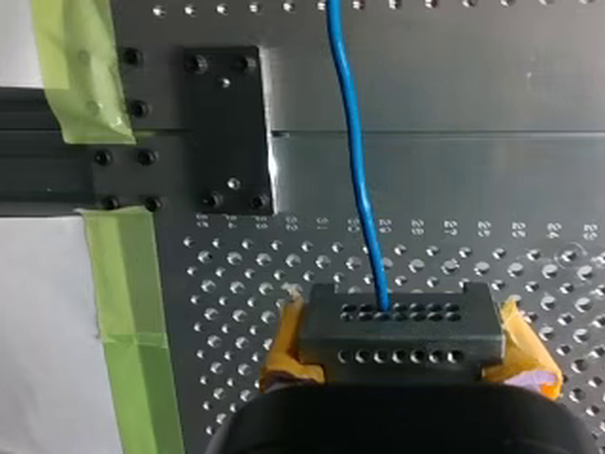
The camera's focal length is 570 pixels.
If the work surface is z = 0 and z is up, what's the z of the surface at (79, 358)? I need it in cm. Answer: 0.0
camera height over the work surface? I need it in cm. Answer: 33.2
